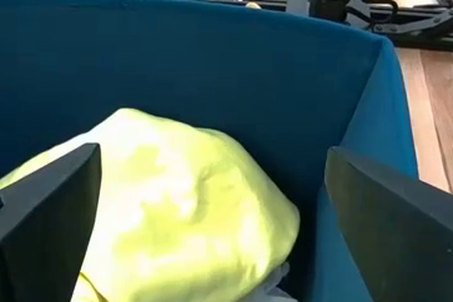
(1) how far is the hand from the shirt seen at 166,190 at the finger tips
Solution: Around 209 millimetres to the shirt seen at 166,190.
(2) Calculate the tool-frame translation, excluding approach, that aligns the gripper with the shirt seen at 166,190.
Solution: It's 21 millimetres left and 115 millimetres down in the gripper's frame.
